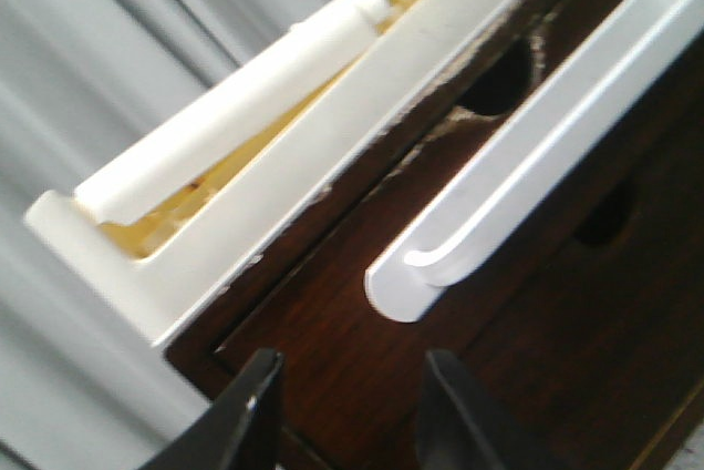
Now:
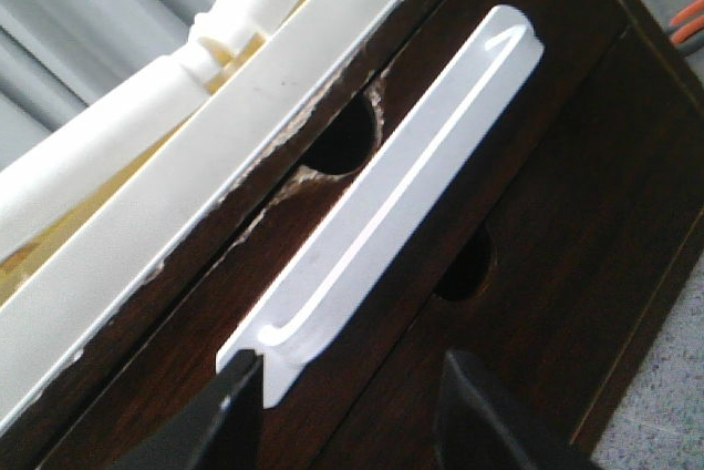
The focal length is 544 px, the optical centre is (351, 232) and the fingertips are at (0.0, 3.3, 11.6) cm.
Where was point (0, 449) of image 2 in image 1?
[193, 328]
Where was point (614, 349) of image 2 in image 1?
out of view
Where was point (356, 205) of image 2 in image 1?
[509, 146]
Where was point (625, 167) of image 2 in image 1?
out of view
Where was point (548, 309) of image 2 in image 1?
[687, 263]
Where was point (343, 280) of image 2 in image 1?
[493, 213]
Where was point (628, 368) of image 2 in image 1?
out of view
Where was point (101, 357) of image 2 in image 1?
[275, 262]
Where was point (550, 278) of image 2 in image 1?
[694, 233]
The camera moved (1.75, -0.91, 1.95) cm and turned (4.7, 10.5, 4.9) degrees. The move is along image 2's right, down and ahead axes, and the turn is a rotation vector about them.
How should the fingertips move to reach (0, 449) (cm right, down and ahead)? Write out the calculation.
In image 1: (193, 328)
Lens distortion: small
With the camera's turn undone = (193, 328) rotated by (-4.7, -10.5, -4.9) degrees = (85, 403)
Shift in x = 85 - 0 = 85 px
Pixels from centre = 85 - 351 = -266 px
Depth = (focal length · move right - pixels from centre · move ahead) / shift = (544 · 1.75 - (-266) · 1.95) / 85 = (952 - (-518.7)) / 85 = 1470.7 / 85 = 17.3 cm
Right of the camera = (x - centre x) · depth / focal length = (0 - 351) · 17.3 / 544 = -11.2 cm
Down from the camera = (y - centre y) · depth / focal length = (449 - 232) · 17.3 / 544 = 6.9 cm
From the fingertips = (right, down, depth) - fingertips = (-11.2, 6.9, 17.3) - (0.0, 3.3, 11.6) = (-11.2, 3.6, 5.7) cm
If I closed now, would that point be between the fingertips? no
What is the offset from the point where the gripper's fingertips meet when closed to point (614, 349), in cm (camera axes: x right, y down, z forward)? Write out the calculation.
In image 1: out of view, so can't triangulate
Estimated depth ≈ 27.2 cm
Right of the camera ≈ 13.0 cm
Down from the camera ≈ 5.8 cm
From the fingertips = (right, down, depth) - fingertips = (13.0, 5.8, 27.2) - (0.0, 3.3, 11.6) = (13.0, 2.5, 15.6) cm
If I closed now, would that point be between the fingertips? no
